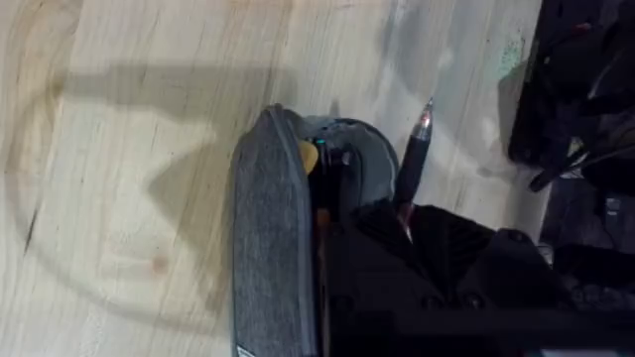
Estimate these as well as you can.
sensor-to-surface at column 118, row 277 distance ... 26.0cm
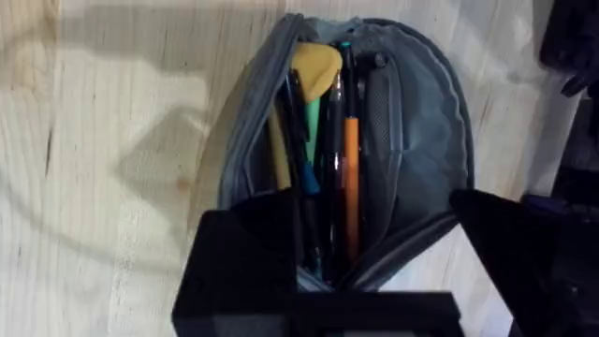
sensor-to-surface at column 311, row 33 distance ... 22.3cm
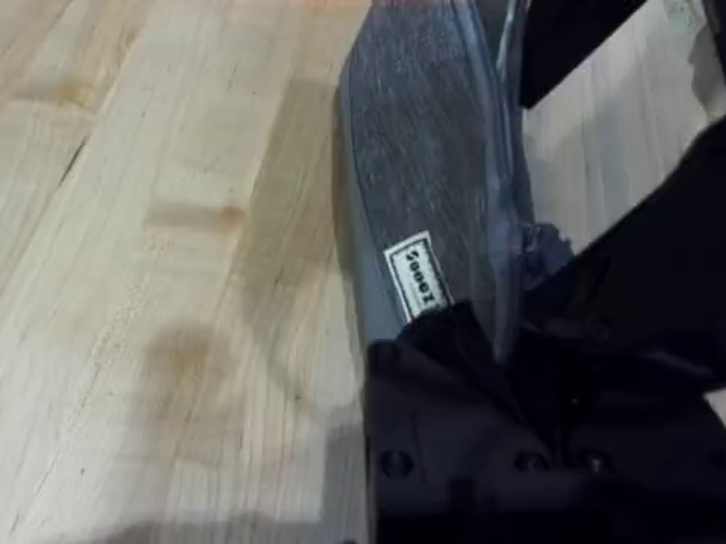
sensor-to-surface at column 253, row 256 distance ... 26.3cm
